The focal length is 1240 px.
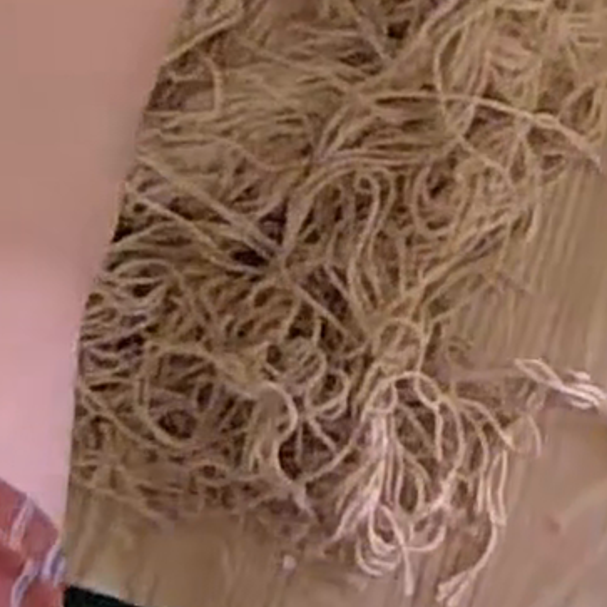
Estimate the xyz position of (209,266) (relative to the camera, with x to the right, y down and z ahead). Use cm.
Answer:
(-3.3, -1.3, 45.0)

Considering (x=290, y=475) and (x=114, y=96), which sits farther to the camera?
(x=290, y=475)

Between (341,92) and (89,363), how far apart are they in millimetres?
130

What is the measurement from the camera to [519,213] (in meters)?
0.46

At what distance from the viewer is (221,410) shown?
44.8 cm

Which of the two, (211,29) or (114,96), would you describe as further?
(211,29)

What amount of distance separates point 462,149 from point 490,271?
52mm

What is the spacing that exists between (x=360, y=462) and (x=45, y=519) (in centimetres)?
21.5

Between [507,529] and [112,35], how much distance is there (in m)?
0.24

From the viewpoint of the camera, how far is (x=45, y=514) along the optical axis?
22.7 centimetres

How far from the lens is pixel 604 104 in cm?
46.6

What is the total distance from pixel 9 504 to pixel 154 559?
240mm

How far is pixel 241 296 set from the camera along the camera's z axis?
447 millimetres

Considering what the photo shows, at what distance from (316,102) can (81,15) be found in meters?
0.17

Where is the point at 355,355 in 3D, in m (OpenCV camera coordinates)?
(0.018, 0.018, 0.438)

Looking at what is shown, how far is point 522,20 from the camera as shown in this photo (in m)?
0.45

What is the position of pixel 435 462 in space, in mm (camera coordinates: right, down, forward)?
(48, 57, 446)

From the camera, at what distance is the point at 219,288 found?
448 millimetres

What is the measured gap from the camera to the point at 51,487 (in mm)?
232

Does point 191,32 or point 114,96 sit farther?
point 191,32

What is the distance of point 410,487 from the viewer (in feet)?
1.46
